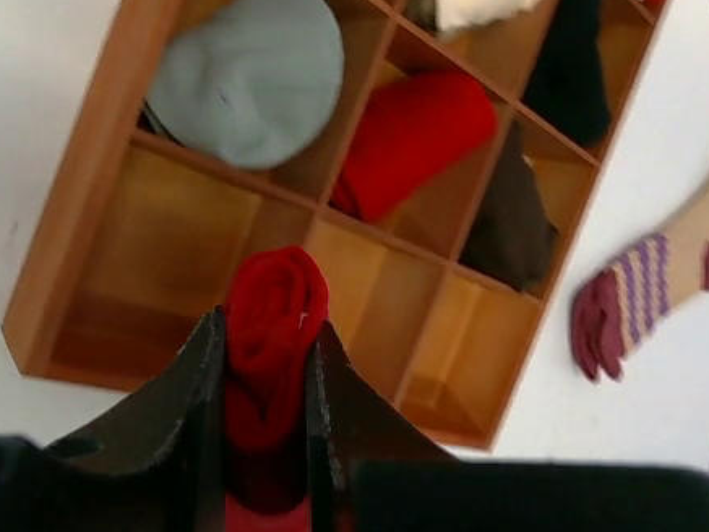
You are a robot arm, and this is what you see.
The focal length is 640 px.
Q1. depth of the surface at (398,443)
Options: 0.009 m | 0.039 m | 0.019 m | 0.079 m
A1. 0.079 m

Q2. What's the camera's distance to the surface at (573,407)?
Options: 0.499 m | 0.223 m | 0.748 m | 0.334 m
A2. 0.499 m

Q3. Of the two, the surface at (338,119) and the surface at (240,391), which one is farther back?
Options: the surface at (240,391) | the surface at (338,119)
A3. the surface at (338,119)

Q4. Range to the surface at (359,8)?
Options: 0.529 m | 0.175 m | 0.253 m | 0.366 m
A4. 0.253 m

